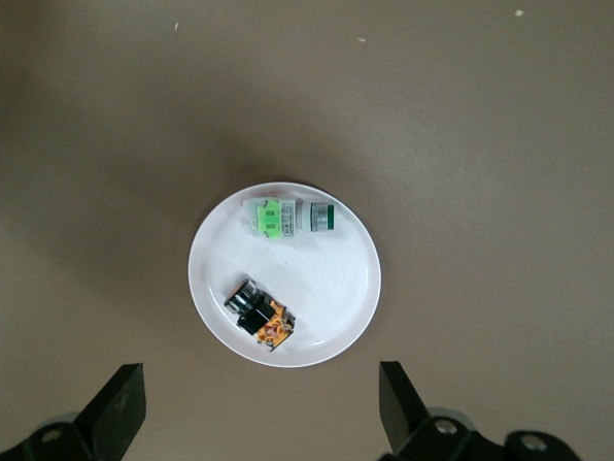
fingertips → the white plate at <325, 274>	9 in
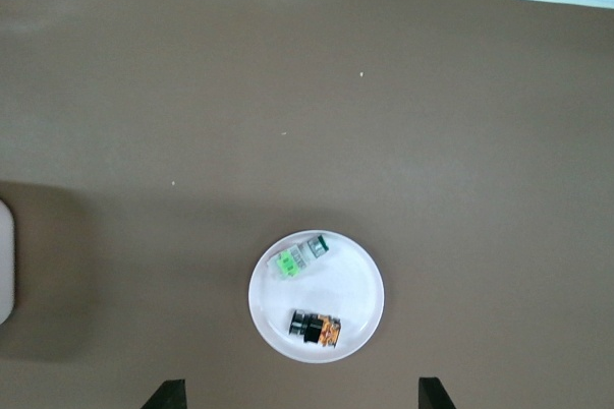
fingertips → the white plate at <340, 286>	15 in
